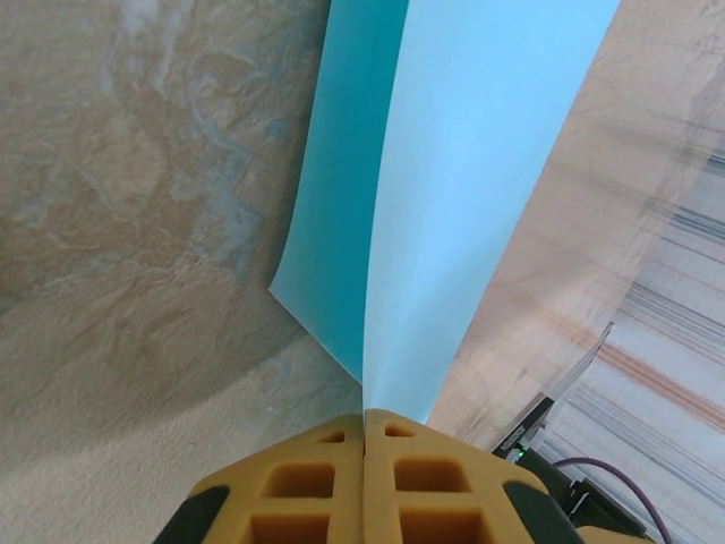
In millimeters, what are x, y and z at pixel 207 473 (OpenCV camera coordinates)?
(-36, 49, 105)

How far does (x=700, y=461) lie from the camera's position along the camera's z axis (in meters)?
0.617

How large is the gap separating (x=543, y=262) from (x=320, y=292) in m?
0.165

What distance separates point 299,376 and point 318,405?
0.064ft

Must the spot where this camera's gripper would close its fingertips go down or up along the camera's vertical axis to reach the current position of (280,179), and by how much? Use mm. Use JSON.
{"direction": "up", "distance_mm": 50}

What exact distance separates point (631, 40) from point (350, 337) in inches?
6.05

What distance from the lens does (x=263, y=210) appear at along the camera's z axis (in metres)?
0.077

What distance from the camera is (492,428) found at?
36.1 cm

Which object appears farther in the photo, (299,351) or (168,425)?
(299,351)

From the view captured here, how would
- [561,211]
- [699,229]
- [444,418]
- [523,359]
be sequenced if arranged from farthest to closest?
[699,229] > [523,359] > [444,418] > [561,211]

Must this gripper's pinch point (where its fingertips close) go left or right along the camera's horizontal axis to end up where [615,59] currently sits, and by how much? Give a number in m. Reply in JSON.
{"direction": "right", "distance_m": 0.090}

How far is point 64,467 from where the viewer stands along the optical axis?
2.93 inches

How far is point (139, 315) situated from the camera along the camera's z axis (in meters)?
0.070

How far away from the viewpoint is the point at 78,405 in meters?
0.070

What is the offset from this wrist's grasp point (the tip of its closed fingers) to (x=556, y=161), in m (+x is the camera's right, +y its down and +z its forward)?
(0.073, -0.074, 0.070)

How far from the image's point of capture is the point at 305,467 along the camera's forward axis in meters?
0.071

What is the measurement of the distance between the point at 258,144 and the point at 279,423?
0.077 m

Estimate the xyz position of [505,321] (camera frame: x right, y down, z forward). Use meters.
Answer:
(0.075, 0.026, 0.223)

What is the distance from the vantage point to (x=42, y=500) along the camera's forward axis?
75 mm

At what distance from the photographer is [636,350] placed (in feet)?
2.083

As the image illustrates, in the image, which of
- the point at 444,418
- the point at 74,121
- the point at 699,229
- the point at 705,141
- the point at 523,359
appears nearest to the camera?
the point at 74,121

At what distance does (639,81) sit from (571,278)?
0.132 metres

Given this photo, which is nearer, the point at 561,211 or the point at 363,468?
the point at 363,468

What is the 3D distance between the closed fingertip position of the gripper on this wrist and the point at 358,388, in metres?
0.047

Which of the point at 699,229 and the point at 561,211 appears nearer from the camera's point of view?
the point at 561,211

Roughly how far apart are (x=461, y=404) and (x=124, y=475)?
193mm

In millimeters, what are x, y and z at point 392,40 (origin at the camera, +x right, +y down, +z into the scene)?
(5, -35, 67)
